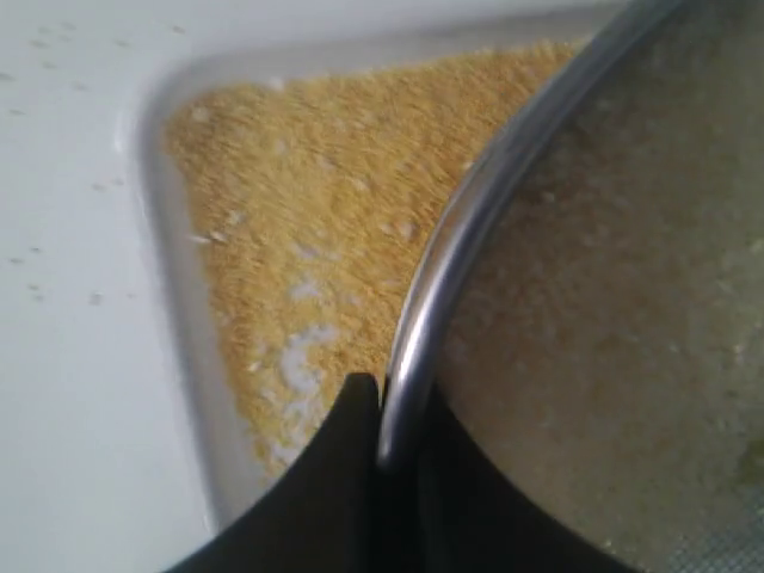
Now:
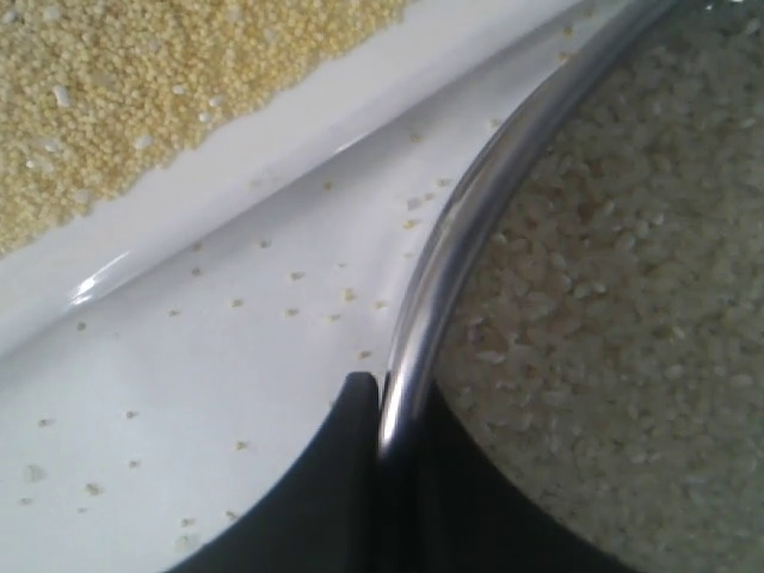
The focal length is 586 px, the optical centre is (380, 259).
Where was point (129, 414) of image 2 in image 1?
out of view
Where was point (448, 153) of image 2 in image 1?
out of view
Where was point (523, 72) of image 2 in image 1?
out of view
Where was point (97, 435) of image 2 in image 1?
out of view
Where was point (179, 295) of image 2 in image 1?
out of view
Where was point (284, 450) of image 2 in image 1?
out of view
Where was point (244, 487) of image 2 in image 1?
out of view
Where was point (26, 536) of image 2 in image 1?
out of view
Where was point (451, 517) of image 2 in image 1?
on the gripper
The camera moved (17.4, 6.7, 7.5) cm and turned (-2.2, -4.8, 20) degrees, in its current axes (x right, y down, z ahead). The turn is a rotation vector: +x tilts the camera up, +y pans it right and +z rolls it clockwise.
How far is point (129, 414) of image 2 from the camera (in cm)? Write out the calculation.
Same point in image 1: out of view, so can't triangulate
Estimated depth: about 13.4 cm
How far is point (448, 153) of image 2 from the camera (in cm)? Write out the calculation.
Same point in image 1: out of view, so can't triangulate
Estimated depth: about 13.3 cm
